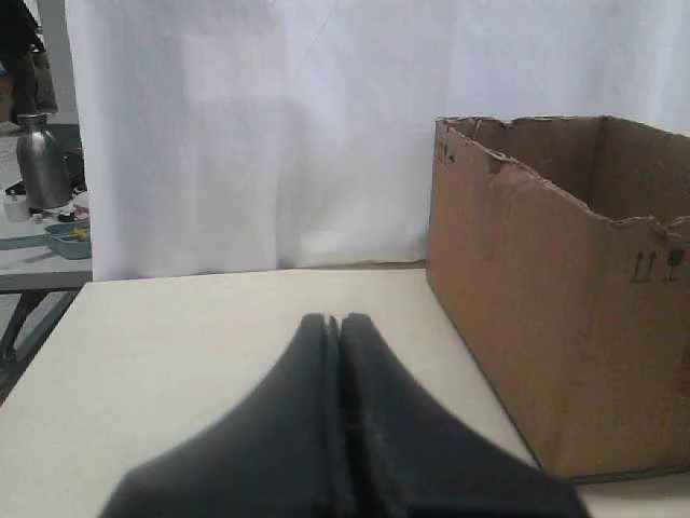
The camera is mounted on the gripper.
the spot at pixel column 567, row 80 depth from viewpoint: 62cm.
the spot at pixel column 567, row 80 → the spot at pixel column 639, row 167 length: 14cm.
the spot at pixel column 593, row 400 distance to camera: 33cm.
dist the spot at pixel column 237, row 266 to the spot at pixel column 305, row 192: 13cm.
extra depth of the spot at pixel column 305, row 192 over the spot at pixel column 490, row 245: 20cm.
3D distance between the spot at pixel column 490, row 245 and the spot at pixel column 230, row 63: 34cm.
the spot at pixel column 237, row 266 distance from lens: 66cm.
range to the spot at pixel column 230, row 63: 57cm.
